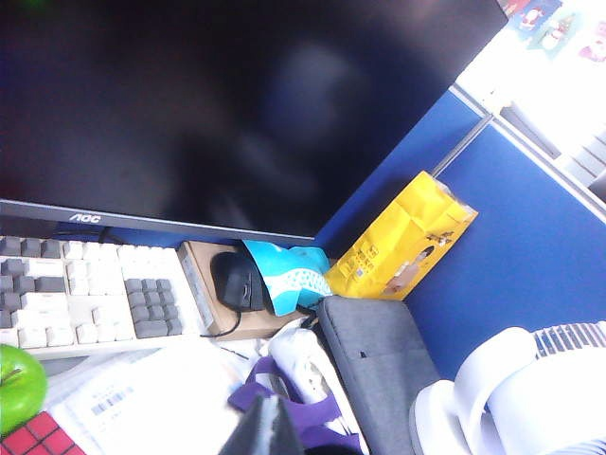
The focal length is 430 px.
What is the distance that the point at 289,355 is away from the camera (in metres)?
0.59

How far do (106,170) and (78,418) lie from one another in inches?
9.77

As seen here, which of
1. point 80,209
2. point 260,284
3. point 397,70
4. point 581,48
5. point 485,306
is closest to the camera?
point 80,209

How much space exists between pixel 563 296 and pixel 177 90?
25.99 inches

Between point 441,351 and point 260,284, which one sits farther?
point 441,351

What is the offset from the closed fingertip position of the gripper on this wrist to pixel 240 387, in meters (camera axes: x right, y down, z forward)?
(-0.083, 0.168, 0.465)

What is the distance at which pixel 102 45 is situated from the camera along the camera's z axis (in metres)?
0.28

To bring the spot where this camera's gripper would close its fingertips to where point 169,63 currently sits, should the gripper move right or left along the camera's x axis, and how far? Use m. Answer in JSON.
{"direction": "left", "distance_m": 0.091}

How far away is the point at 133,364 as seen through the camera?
493 millimetres

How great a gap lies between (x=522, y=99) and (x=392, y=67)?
195.7 cm

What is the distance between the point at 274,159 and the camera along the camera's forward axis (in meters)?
0.44

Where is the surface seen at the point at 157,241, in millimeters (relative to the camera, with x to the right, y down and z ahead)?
(-228, 18, 639)

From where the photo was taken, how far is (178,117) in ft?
1.13

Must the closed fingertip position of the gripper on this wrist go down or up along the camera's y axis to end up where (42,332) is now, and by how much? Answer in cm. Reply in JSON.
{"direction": "down", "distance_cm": 6.3}

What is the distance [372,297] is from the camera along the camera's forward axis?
0.80 metres

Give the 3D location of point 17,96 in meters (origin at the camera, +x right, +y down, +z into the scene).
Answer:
(-0.188, -0.085, 0.276)

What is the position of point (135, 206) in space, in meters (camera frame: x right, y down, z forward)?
(-0.160, -0.021, 0.395)

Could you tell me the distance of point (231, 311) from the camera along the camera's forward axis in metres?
0.63

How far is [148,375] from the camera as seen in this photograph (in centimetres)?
49.4

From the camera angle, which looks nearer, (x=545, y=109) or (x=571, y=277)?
(x=571, y=277)

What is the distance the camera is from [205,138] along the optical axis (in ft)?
1.23

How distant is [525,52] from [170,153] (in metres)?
2.24

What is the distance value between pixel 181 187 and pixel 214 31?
151mm

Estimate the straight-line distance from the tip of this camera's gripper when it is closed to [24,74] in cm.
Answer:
27.7

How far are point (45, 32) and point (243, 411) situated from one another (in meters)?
0.45

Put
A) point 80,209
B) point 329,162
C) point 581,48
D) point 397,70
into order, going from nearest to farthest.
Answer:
point 80,209 → point 397,70 → point 329,162 → point 581,48
